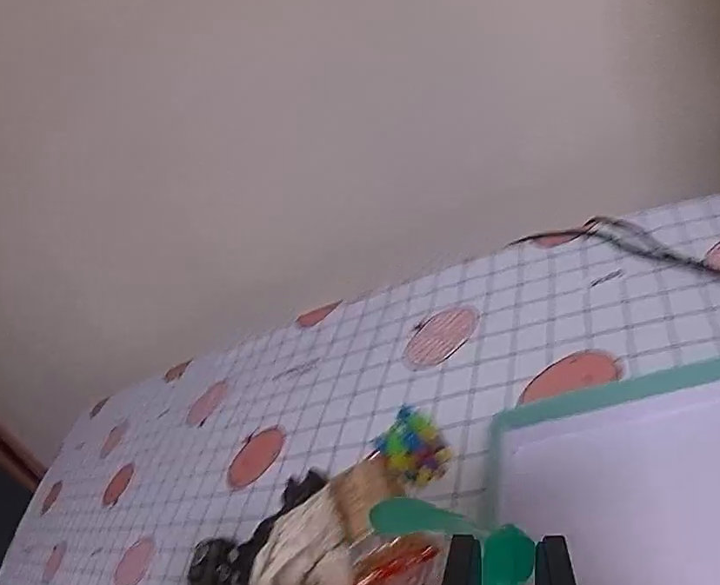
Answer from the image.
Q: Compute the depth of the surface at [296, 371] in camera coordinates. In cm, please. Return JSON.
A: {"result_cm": 54.5}
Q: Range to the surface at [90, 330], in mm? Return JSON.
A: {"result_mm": 954}
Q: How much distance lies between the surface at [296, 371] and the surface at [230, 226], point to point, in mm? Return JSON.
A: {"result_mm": 249}
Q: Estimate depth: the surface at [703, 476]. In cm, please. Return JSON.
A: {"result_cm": 21.2}
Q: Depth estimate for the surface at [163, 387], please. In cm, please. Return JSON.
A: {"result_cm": 76.4}
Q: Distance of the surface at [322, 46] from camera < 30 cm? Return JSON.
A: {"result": false}
